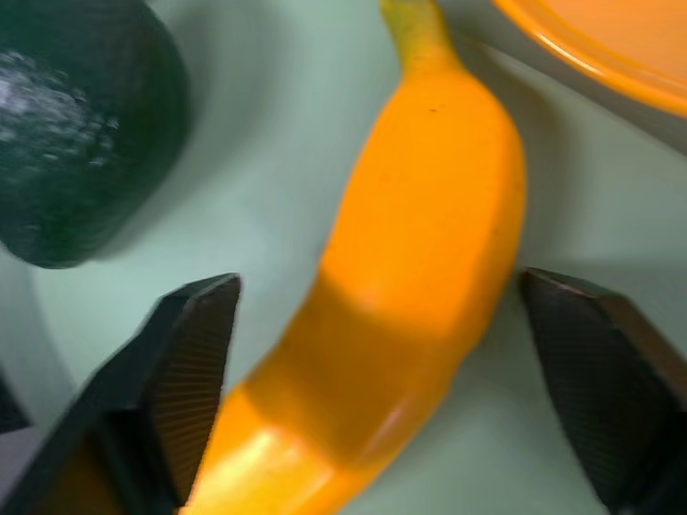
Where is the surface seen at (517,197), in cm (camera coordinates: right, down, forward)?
(3.6, -1.2, 8.4)

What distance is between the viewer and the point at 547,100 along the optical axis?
0.349 feet

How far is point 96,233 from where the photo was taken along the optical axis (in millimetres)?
127

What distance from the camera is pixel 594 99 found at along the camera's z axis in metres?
0.103

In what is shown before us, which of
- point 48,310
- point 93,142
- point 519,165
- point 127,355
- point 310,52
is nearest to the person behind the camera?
point 127,355

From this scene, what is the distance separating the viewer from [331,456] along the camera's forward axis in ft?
0.289

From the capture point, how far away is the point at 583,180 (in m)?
0.104

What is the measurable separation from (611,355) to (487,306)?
0.024 m

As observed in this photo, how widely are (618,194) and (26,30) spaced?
5.85 inches

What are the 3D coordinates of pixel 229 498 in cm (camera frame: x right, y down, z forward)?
(-2.4, 5.3, 9.1)

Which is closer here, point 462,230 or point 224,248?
point 462,230

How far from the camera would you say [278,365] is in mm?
92

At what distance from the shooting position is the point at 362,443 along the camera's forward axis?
0.285ft

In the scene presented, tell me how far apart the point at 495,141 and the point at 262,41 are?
0.088 metres

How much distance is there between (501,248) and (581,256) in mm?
33

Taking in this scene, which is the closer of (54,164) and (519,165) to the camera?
(519,165)

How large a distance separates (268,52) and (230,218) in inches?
2.14

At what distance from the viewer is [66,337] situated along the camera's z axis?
0.526 feet

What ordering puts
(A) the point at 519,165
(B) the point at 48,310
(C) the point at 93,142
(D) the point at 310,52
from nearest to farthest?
(A) the point at 519,165 → (C) the point at 93,142 → (D) the point at 310,52 → (B) the point at 48,310

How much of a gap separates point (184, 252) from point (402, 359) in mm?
89

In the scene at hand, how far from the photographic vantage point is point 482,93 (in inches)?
3.52

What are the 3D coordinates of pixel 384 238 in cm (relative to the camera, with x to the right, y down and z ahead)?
(1.0, -0.4, 8.8)

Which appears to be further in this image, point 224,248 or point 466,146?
point 224,248
